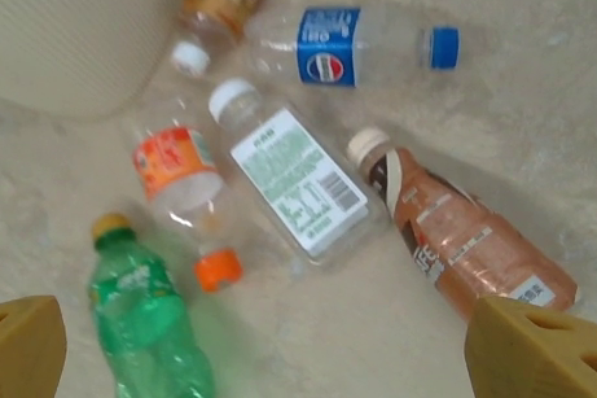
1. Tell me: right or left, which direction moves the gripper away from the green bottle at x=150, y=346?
Right
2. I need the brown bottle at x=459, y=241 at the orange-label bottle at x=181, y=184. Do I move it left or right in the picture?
Left
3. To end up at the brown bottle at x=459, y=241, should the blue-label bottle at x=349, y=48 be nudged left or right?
Right
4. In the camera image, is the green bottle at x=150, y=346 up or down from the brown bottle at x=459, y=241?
Down
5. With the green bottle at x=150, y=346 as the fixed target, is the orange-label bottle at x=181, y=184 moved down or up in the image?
Down
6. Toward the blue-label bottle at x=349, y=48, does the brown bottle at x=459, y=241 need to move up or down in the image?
Up
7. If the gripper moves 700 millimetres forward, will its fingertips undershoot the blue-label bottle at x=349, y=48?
No
